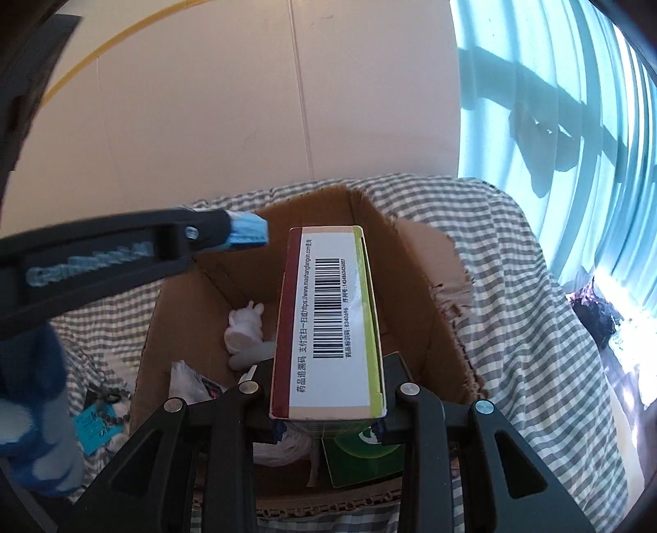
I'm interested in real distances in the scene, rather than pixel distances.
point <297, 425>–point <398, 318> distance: 0.183 metres
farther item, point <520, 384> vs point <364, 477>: Point <520, 384>
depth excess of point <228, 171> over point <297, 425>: 0.349 metres
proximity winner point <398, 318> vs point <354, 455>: Point <354, 455>
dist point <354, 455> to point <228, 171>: 0.469 metres
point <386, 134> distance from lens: 0.424 metres
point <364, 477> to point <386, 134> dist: 0.509 metres
